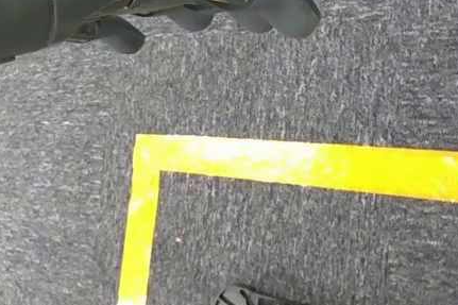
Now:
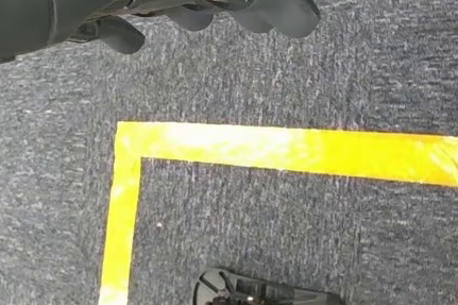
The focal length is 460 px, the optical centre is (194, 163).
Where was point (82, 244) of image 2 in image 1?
[99, 258]
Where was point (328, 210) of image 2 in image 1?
[354, 229]
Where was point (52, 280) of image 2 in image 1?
[69, 293]
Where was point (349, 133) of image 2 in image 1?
[375, 149]
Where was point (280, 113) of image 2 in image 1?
[303, 127]
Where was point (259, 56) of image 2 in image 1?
[282, 69]
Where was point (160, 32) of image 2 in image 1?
[180, 43]
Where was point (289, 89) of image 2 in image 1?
[313, 103]
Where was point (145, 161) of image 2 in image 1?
[163, 174]
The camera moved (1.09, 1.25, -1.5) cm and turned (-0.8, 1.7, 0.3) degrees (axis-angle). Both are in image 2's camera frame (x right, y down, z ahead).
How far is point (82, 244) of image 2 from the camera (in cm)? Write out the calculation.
In image 1: (99, 258)
Lens distortion: small
With the camera's turn undone = (99, 258) rotated by (0.8, -1.7, -0.3) degrees = (85, 252)
Disparity in y = 252 − 244 = 8 px, too small to triangulate
Estimated depth ≈ 88.0 cm
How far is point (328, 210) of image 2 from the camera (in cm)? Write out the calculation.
In image 1: (354, 229)
Lens distortion: small
With the camera's turn undone = (354, 229) rotated by (0.8, -1.7, -0.3) degrees = (339, 221)
Disparity in x = 339 − 328 = 11 px
Pixels from centre = 339 − 194 = 145 px
Depth = (focal length × move right − pixels from centre × move ahead) / disparity = (460 × 1.09 − 145 × (-1.5)) / 11 = (501.4 − (-217.5)) / 11 = 718.9 / 11 = 65.4 cm
